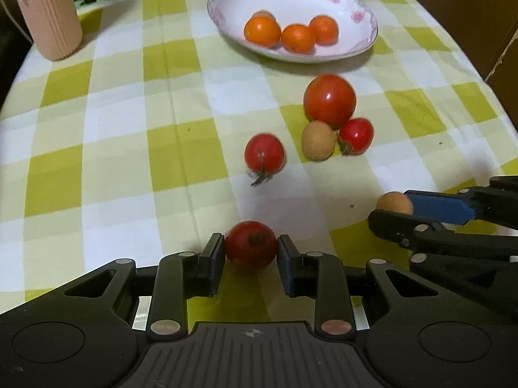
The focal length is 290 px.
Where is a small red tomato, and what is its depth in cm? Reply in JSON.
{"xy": [250, 246], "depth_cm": 14.3}
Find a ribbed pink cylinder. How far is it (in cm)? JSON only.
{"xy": [39, 8], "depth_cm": 19.0}
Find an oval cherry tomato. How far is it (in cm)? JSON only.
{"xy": [329, 101], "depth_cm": 21.1}
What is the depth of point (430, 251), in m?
0.117
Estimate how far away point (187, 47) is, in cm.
27.4
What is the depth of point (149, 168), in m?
0.207
